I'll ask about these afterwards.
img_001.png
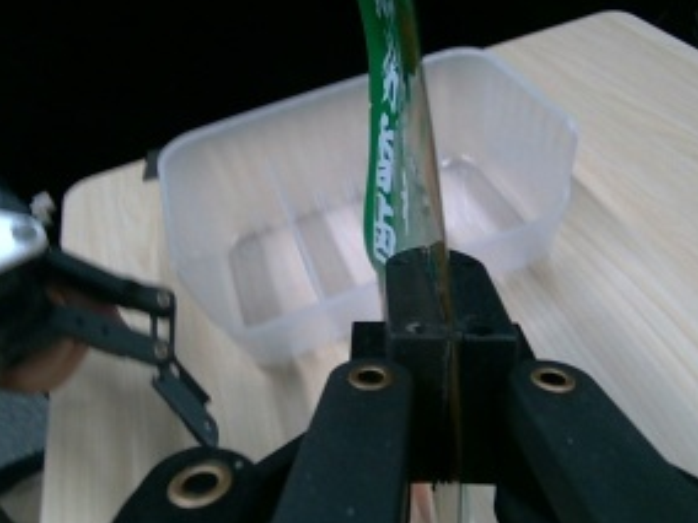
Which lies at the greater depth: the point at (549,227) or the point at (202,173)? The farther one is the point at (202,173).
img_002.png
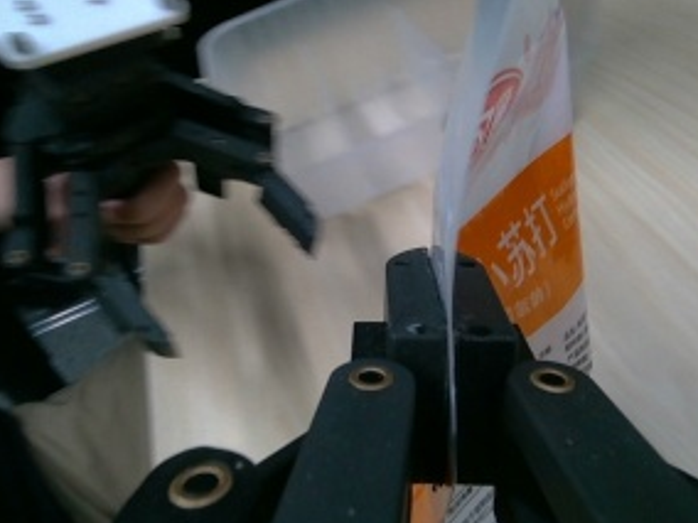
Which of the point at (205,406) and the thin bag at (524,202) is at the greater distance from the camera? The point at (205,406) is further.
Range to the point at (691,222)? Depth: 27.6cm.
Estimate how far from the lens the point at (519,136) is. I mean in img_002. About 10.8cm from the camera.
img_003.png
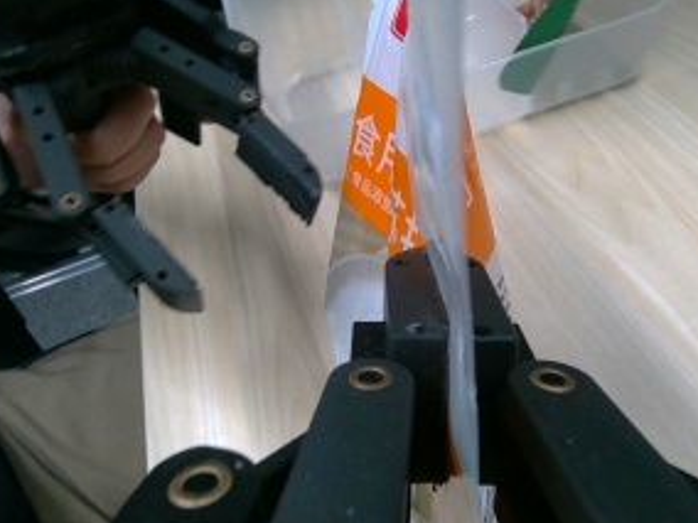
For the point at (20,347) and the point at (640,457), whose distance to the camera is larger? The point at (20,347) is the more distant one.
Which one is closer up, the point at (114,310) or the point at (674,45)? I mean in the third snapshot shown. The point at (674,45) is the nearer one.
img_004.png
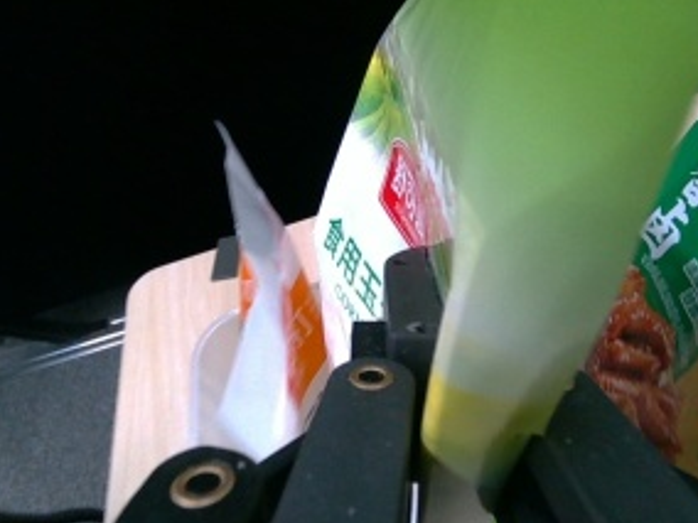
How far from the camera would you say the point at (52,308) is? 130.0cm from the camera.
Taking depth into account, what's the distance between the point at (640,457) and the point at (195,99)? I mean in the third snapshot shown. About 18.6cm, straight-line.
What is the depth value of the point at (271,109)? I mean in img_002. Depth: 42.7cm.
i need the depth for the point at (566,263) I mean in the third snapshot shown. Around 24.5cm.
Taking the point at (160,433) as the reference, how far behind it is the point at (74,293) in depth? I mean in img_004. Roughly 79.9cm farther from the camera.
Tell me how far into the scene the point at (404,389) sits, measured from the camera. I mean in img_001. Approximately 6.8cm.
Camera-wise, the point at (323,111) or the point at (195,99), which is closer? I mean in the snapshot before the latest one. The point at (195,99) is closest.
